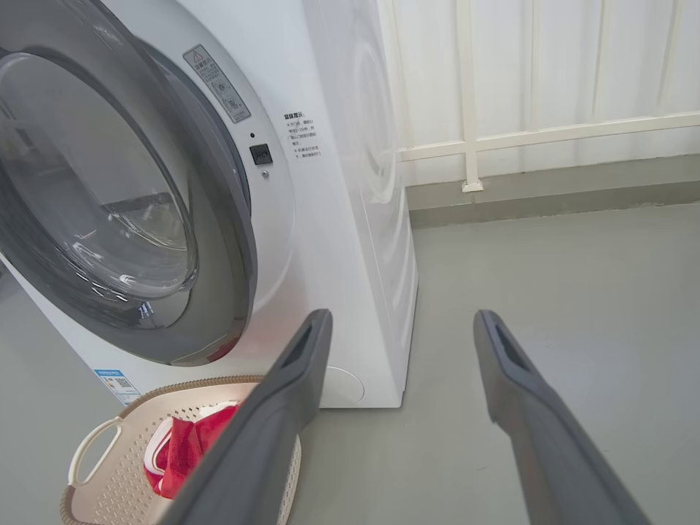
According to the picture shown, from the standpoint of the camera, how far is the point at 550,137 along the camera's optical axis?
0.982m

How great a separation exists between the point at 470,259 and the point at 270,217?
0.633 m

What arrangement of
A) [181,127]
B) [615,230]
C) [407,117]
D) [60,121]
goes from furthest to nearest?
1. [407,117]
2. [615,230]
3. [60,121]
4. [181,127]

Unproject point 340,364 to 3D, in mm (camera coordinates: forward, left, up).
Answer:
(535, 13, -152)

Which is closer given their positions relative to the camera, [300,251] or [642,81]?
[300,251]

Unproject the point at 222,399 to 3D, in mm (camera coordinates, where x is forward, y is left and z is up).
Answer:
(582, 201, -217)

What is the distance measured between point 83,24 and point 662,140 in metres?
1.373

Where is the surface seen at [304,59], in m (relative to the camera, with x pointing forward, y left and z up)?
(0.332, 0.042, 0.188)

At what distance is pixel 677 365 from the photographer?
50.5cm

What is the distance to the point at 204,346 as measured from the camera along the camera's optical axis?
46.1 cm

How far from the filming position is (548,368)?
57.2cm

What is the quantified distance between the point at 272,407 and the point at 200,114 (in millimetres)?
338

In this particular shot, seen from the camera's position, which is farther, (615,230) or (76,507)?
(615,230)

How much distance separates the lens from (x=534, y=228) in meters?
0.978

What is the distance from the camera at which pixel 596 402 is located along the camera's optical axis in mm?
498

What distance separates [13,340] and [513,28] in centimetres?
171.3

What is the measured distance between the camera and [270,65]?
1.123ft

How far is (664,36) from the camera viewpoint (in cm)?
81.8

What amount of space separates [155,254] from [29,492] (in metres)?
0.518

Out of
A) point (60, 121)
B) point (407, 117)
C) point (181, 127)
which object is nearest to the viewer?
point (181, 127)

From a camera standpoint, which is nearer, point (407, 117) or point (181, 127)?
point (181, 127)

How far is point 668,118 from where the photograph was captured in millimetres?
892

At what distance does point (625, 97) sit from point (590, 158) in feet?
0.651
